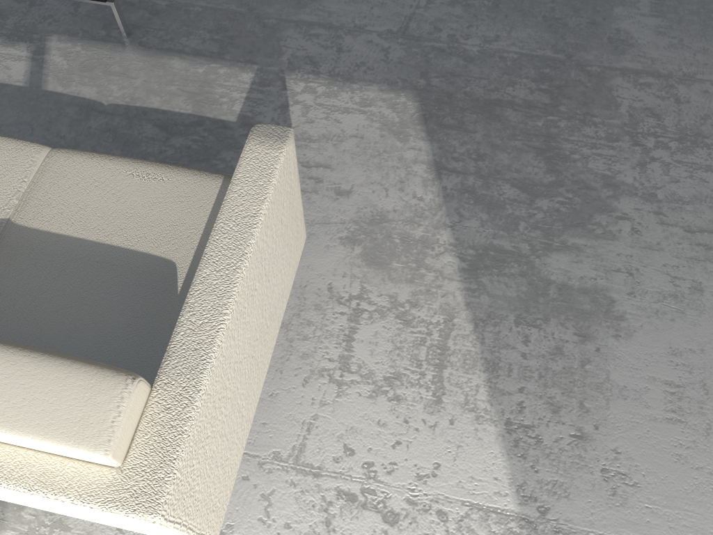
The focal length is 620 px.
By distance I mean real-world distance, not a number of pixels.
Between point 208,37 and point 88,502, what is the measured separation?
182cm

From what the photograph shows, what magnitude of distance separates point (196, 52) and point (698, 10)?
1910 mm

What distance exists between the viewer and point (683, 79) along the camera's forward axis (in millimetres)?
2190

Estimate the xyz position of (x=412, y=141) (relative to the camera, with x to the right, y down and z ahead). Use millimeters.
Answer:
(186, -419, 2047)

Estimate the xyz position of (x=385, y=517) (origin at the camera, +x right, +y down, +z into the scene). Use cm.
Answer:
(7, 60, 148)

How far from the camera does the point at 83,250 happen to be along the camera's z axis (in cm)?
139

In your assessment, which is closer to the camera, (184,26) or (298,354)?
(298,354)

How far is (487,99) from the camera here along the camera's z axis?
2.14 metres

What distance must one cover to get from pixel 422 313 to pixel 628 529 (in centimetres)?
73

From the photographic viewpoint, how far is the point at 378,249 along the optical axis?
6.04ft

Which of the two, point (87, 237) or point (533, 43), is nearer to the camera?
point (87, 237)

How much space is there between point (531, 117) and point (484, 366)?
36.5 inches

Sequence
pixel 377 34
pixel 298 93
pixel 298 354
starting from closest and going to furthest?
pixel 298 354, pixel 298 93, pixel 377 34

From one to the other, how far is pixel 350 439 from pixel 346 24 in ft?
5.08

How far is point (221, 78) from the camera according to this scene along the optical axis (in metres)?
2.18

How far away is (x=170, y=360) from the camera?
105 centimetres

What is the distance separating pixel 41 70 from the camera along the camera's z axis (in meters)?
2.20

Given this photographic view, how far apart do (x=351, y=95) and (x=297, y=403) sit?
110 centimetres

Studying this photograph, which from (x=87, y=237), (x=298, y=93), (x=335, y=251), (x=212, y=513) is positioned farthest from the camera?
(x=298, y=93)

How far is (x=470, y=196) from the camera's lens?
1.94m

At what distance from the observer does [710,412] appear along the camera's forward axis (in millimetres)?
1607

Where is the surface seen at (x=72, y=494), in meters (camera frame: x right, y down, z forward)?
(-0.43, 0.35, 0.94)
